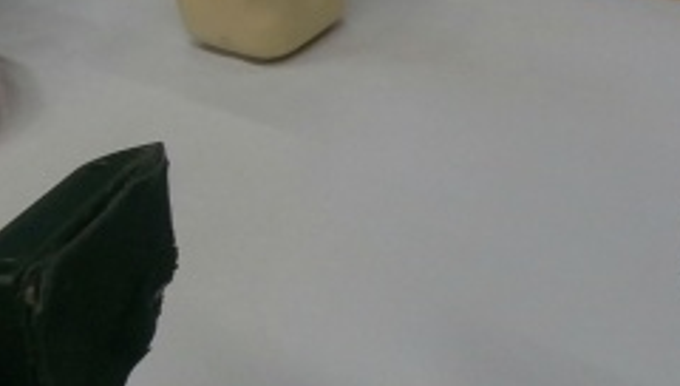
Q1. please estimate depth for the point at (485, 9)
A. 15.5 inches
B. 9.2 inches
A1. A

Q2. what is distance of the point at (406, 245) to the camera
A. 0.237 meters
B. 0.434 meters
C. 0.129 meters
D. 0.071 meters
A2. A

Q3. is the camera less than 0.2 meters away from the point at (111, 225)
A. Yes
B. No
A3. A

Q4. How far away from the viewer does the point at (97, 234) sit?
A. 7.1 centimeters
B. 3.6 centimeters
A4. A

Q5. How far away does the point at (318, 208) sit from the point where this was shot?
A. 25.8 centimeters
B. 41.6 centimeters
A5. A

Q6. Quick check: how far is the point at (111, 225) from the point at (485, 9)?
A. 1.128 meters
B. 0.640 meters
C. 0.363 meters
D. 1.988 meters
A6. C

